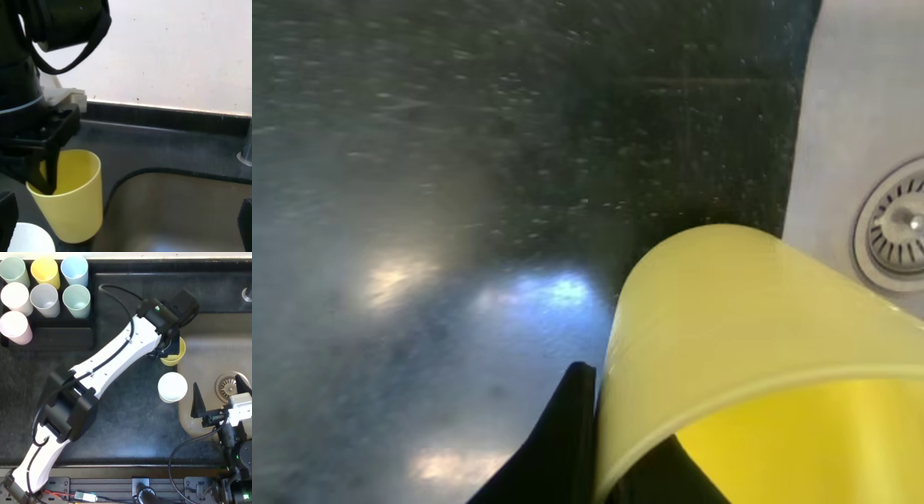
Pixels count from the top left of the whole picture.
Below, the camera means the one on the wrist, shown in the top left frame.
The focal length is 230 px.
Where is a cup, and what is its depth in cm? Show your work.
Pixel: (76, 199)
Endpoints: (43, 215), (101, 179)
Size in the image = √((101 - 43)² + (215 - 179)²) = 68 px
Actual size ≈ 6.7 cm
Depth = focal length × actual size / size in the image = 230 × 6.7 / 68 = 22.7 cm
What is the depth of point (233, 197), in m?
0.362
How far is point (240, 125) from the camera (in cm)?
45.6
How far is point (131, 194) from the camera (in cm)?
34.5
